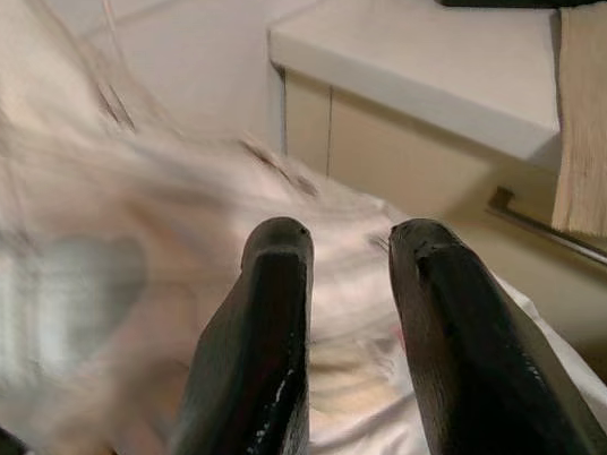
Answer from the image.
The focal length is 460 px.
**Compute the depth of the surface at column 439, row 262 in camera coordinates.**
0.075 meters

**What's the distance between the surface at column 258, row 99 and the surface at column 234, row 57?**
0.062 meters

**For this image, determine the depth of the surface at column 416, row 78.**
0.380 meters

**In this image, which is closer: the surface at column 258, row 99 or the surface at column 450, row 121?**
the surface at column 450, row 121

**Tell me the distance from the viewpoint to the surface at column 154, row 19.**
0.317 meters

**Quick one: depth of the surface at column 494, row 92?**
0.364 meters

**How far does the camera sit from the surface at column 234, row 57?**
0.409 meters

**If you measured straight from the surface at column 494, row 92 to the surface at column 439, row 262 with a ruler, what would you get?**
0.338 meters

